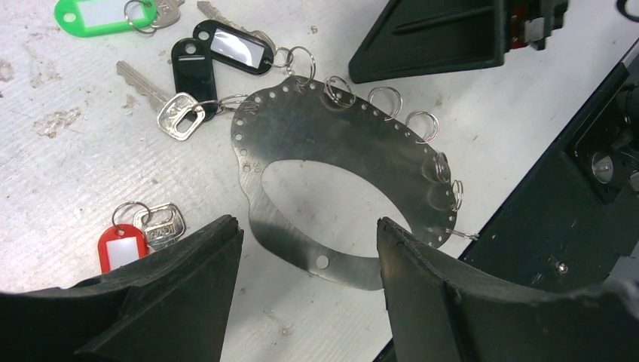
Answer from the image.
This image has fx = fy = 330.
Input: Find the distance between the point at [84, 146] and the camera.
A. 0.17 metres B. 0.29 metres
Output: A
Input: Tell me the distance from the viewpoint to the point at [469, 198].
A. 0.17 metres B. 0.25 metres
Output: B
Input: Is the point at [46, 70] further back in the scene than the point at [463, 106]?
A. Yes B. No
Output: B
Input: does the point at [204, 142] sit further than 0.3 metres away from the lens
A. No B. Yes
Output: A
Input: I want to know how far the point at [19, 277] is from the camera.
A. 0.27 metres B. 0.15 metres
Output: B
